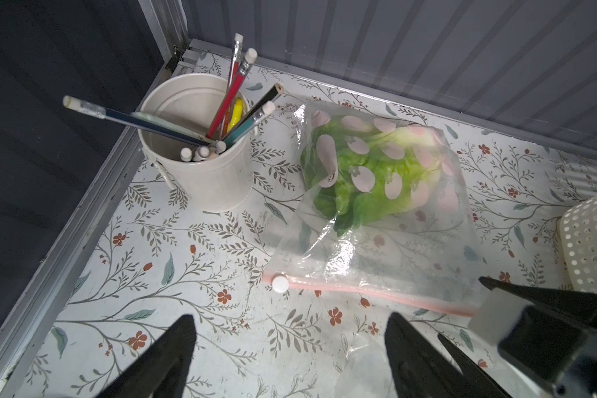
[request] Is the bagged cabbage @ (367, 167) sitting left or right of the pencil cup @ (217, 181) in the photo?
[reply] Right.
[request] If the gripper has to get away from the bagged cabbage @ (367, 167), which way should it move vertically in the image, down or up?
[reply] Down.
